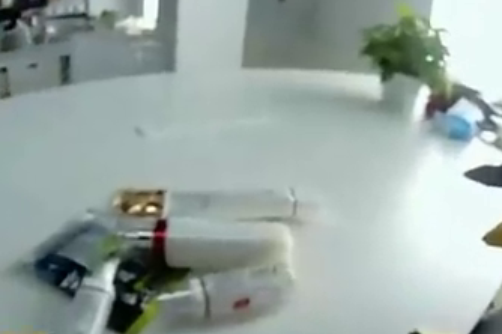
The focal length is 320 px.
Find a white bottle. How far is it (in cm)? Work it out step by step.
Pixel: (247, 291)
Edge pixels: (221, 272), (227, 316)
Apparent span = √((227 - 221)² + (316 - 272)²) = 44 px
True span ≈ 3.7 cm
Distance from the camera = focal length × true span / apparent span = 320 × 3.7 / 44 = 26.9 cm
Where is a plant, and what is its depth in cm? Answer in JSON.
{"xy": [408, 48], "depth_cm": 80.4}
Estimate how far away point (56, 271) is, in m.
0.283
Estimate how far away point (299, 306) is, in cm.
27.5
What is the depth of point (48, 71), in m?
1.866
